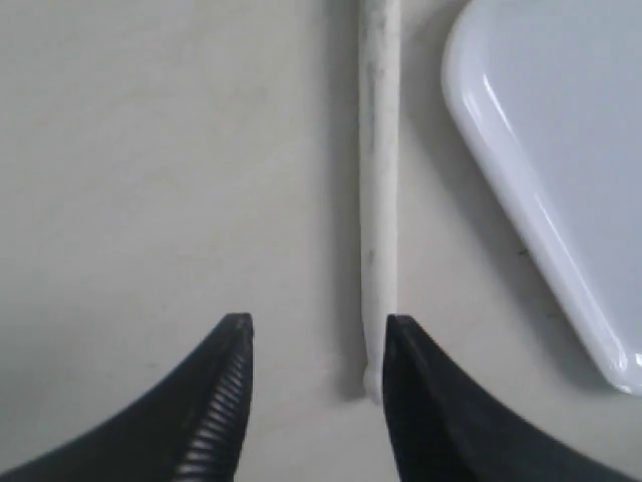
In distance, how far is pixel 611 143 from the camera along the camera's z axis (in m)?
0.190

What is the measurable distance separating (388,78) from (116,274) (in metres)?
0.125

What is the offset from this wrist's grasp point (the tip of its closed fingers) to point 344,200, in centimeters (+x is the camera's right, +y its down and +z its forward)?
(0.8, -3.9, 7.0)

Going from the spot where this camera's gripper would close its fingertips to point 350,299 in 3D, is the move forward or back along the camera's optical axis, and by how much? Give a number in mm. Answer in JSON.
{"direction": "forward", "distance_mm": 83}

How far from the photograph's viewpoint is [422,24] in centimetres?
17.3

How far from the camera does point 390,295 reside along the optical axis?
0.657 feet

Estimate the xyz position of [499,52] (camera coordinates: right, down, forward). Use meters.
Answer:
(0.063, -0.058, 0.175)

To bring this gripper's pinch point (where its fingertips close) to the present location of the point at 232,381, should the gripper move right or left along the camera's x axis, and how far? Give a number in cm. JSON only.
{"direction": "left", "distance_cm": 1.8}

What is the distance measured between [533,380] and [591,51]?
13.9cm

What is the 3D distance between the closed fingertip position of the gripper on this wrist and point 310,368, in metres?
0.097

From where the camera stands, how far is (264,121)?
0.584ft

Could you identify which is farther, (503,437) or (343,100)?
(343,100)

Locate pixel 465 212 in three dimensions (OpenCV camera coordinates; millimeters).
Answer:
(58, -2, 195)

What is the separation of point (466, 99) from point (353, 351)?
0.112 meters

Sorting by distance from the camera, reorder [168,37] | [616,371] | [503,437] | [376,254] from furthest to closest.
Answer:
[616,371]
[376,254]
[168,37]
[503,437]

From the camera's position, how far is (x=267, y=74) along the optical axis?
0.173 metres

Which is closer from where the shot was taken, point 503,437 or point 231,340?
point 503,437

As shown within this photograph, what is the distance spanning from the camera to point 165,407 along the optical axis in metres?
0.076

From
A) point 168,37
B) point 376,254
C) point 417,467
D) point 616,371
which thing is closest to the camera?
point 417,467

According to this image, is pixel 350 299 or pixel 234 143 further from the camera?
pixel 350 299

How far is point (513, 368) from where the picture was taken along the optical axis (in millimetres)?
220

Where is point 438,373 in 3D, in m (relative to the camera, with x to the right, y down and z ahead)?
(0.022, 0.028, 0.089)

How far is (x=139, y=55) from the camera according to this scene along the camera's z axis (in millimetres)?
168

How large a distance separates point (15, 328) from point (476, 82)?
0.198 meters

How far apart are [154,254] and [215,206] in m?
0.030

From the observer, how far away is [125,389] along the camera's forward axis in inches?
8.14
